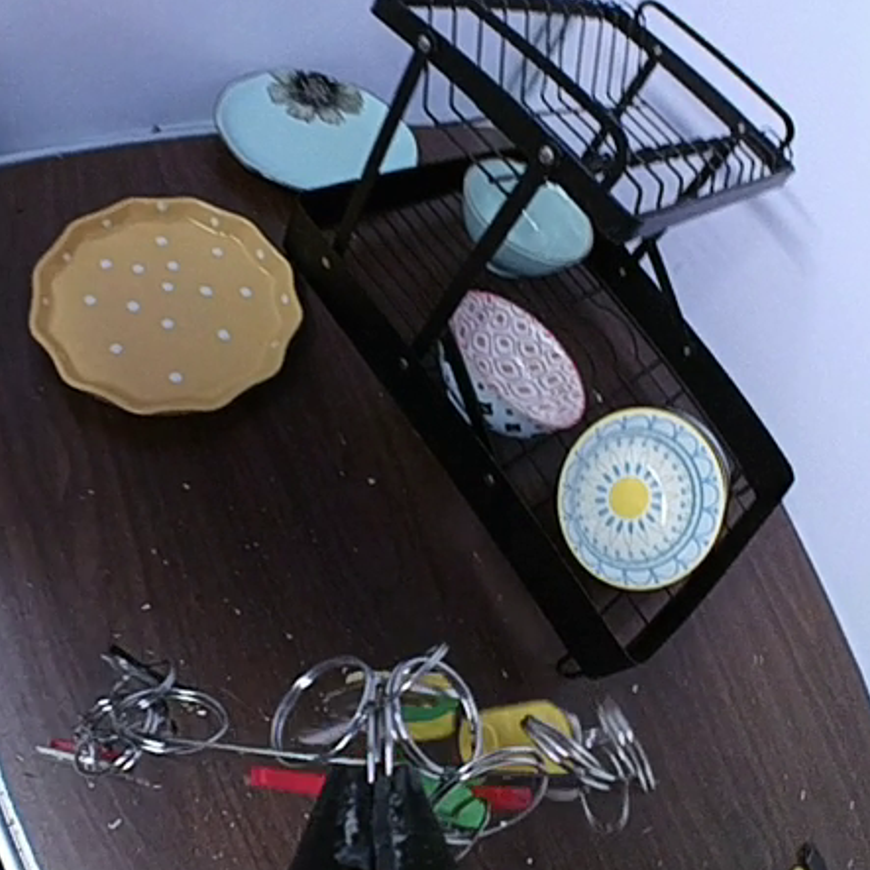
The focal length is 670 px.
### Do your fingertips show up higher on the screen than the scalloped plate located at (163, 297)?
No.

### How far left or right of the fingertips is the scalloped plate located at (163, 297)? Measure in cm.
Left: 14.6 centimetres.

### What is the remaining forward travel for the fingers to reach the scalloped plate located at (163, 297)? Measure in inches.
15.8 inches.

